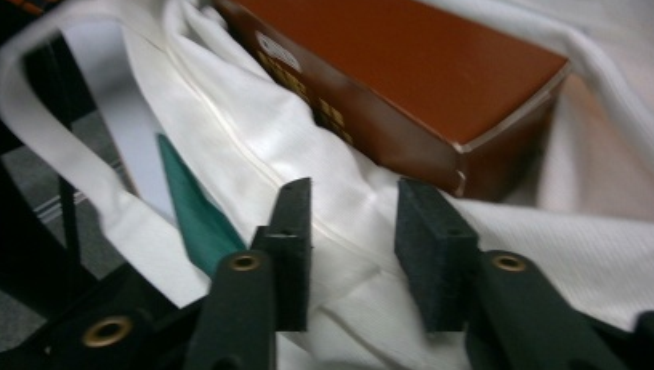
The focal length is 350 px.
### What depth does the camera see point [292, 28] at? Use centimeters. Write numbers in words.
fourteen centimetres

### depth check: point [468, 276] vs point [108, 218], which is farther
point [108, 218]

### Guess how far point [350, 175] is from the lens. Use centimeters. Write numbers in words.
twelve centimetres

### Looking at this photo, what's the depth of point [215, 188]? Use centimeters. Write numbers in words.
fourteen centimetres

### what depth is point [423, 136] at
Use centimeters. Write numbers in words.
eleven centimetres

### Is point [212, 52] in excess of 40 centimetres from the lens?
no

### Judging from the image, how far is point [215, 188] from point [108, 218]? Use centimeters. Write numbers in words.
eight centimetres

